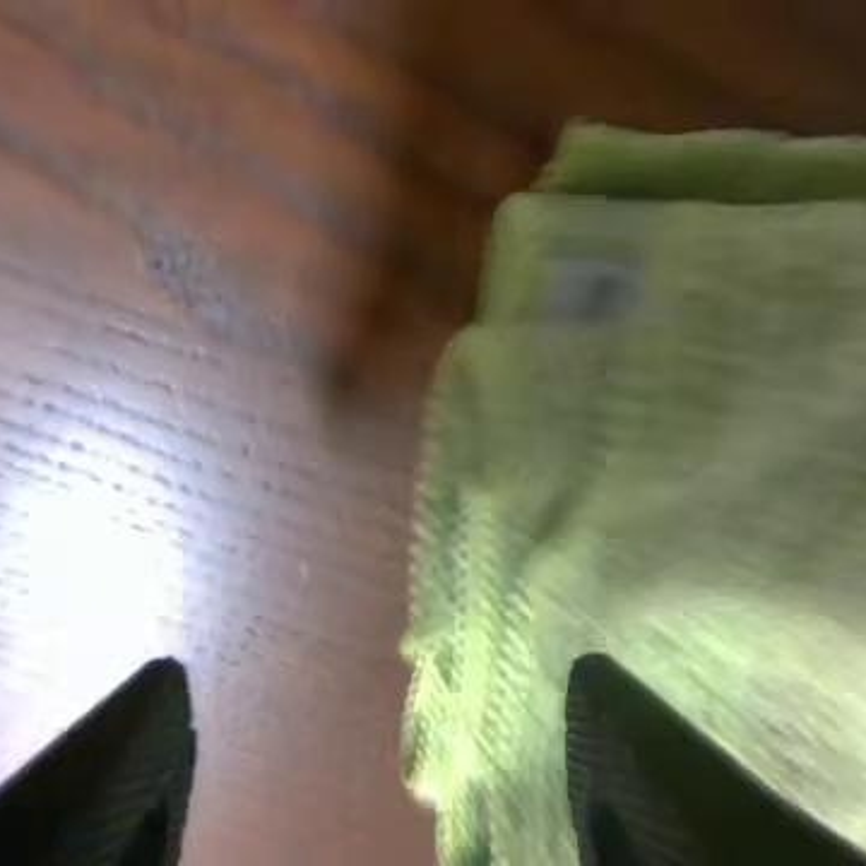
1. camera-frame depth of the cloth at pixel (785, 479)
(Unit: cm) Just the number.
11.5
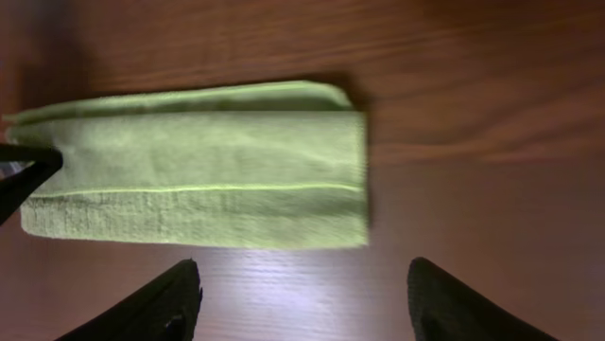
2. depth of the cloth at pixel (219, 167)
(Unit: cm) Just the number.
24.4
